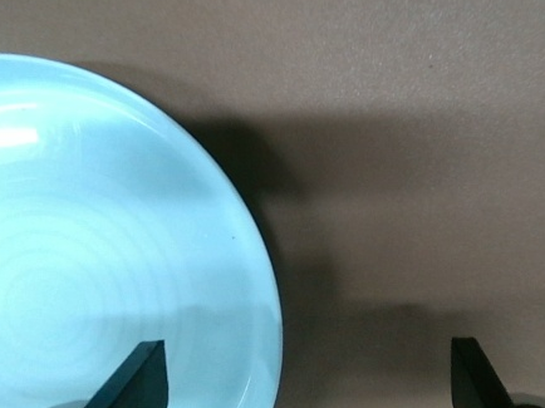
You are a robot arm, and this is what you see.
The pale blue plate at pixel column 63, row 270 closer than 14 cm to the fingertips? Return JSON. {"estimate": true}
